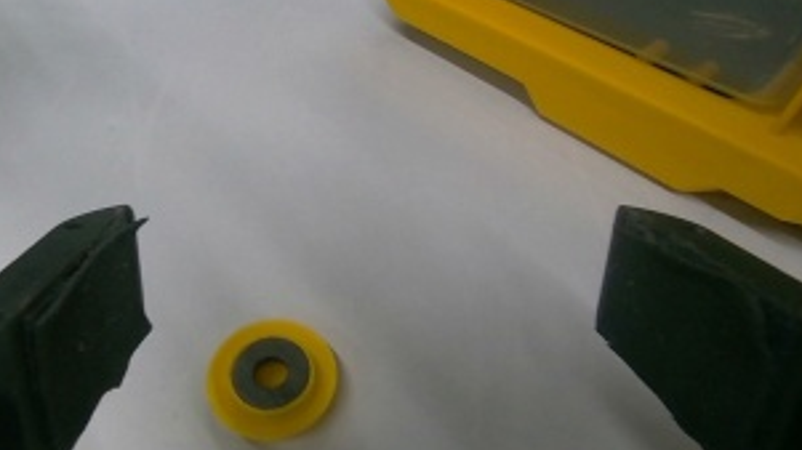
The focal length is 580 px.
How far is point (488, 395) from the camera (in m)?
0.13
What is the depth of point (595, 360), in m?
0.14
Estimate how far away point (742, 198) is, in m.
0.15
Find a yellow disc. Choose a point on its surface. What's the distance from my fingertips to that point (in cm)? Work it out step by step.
Where the fingertips would meet: at (369, 257), depth ≈ 11.2 cm
Yellow disc: at (259, 366), depth ≈ 13.4 cm
Forward = object depth - fingertip depth = 13.4 - 11.2 = 2.2 cm
Right of the fingertips ≈ -2.4 cm
Down from the fingertips ≈ 2.6 cm
Distance = sqrt(forward^2 + right^2 + down^2) = sqrt(2.2^2 + (-2.4)^2 + 2.6^2) = 4.2 cm
